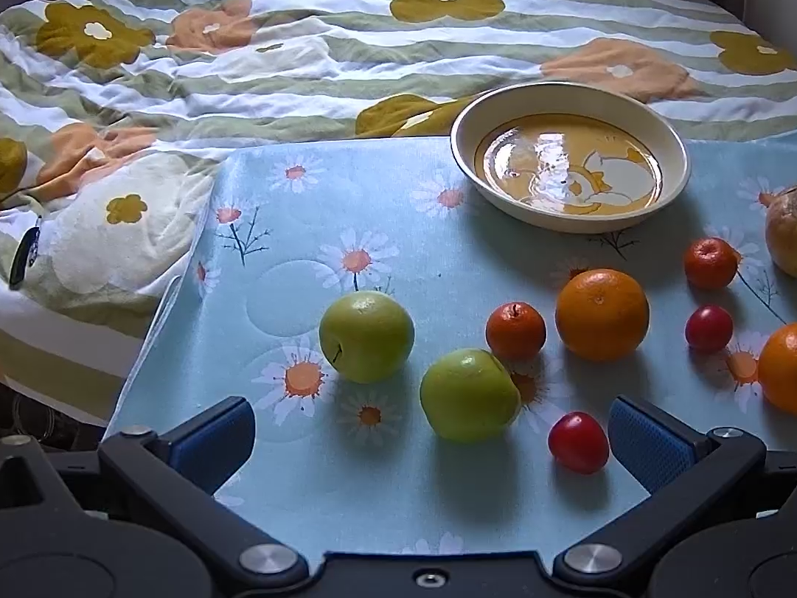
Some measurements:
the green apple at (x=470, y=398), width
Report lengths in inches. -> 1.9 inches.
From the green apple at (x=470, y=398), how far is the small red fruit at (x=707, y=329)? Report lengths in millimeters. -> 165 millimeters.
